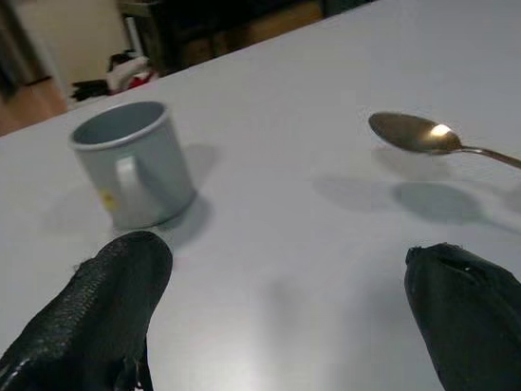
In reality, the mug at <132, 160> is 7.4 cm wide.
The actual distance between the mug at <132, 160> and the spoon at <417, 135> is close to 19.5 cm.
From the viewpoint of this photo, the mug at <132, 160> is 27.3 cm away.
